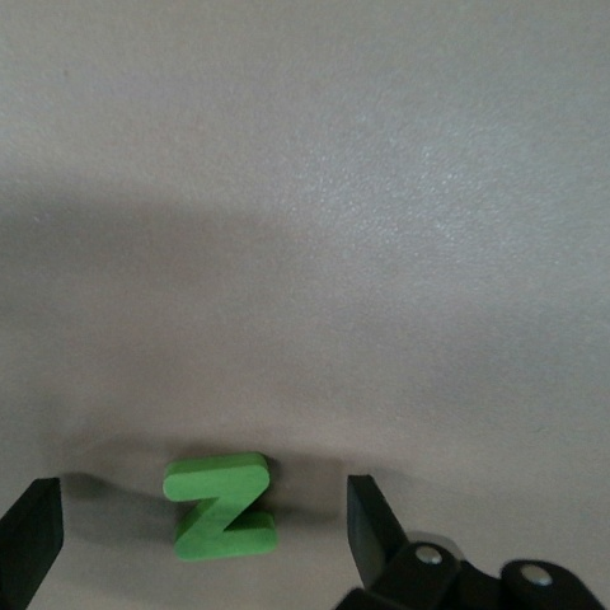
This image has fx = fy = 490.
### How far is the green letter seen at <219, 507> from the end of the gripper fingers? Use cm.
2.0 centimetres

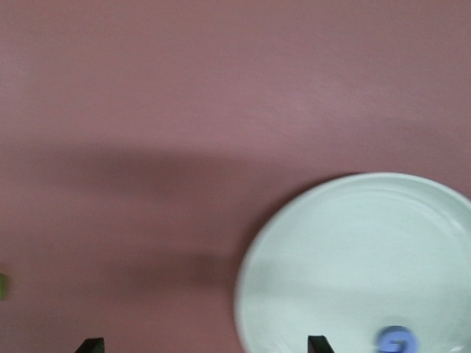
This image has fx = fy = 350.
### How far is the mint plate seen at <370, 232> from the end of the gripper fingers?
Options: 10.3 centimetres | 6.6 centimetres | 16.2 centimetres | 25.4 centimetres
16.2 centimetres

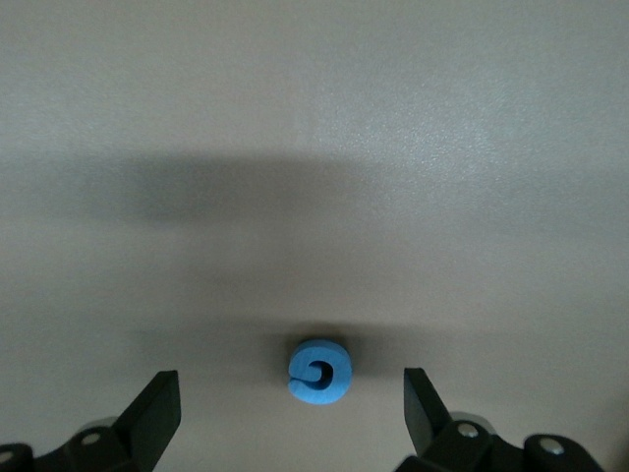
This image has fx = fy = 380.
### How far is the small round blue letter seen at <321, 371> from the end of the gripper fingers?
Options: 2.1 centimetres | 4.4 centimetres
2.1 centimetres

